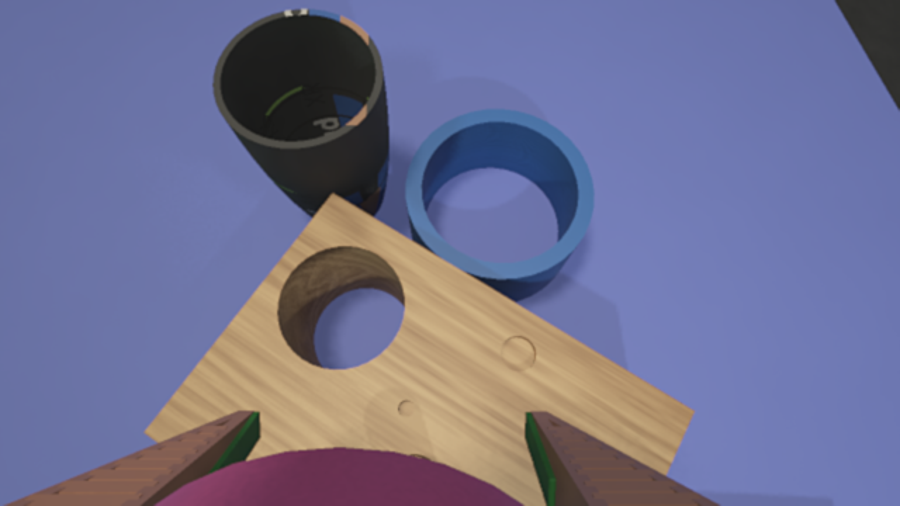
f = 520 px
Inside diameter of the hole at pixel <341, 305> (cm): 5
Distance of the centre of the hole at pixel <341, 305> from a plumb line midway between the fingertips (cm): 6
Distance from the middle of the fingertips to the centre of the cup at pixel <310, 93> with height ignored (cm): 14
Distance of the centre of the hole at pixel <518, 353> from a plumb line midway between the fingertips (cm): 5
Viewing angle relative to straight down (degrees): 20
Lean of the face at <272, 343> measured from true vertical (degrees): 90
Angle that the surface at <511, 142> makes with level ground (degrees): 90
